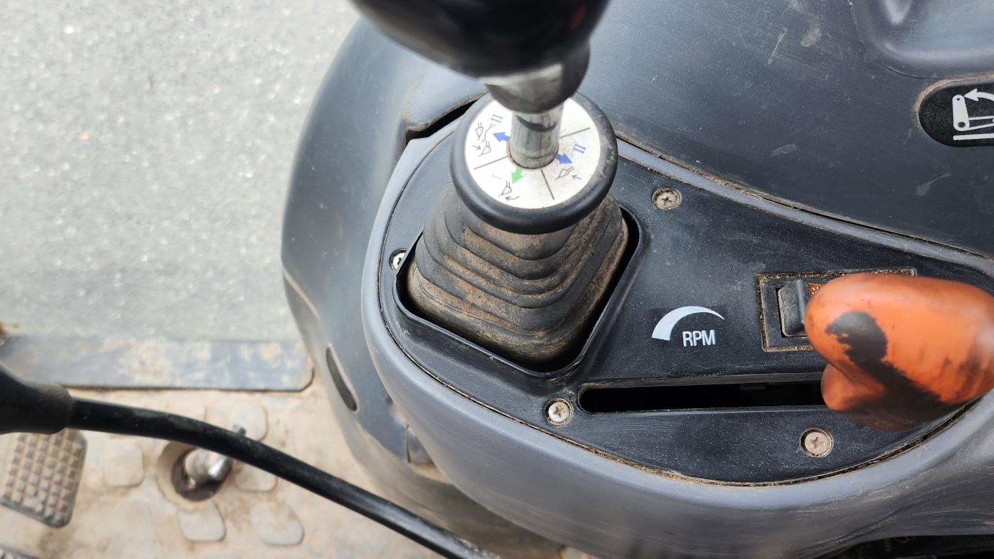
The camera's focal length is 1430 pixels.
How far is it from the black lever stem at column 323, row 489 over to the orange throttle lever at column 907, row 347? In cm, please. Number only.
33.8
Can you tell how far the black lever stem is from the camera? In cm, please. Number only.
71.1
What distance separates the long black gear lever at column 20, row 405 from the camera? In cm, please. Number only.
64.8
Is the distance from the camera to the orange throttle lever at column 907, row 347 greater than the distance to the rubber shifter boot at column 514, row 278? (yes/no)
no
